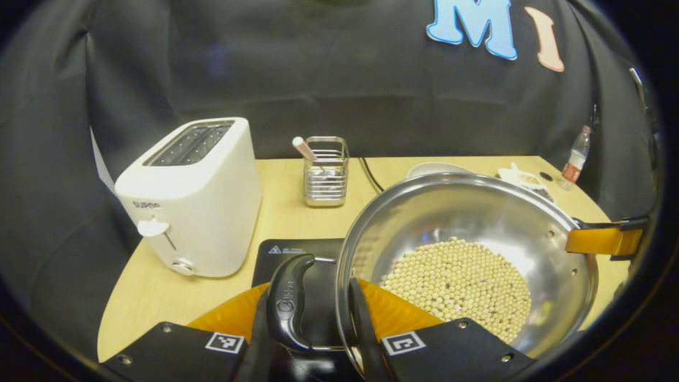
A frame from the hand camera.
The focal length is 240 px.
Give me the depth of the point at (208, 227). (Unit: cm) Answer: 21.2 cm.
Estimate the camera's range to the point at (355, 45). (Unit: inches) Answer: 17.3 in.
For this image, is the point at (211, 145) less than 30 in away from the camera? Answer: Yep.
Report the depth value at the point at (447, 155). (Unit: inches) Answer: 27.0 in.
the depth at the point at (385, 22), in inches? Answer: 16.0 in.
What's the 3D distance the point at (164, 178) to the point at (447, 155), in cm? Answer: 73.6 cm.
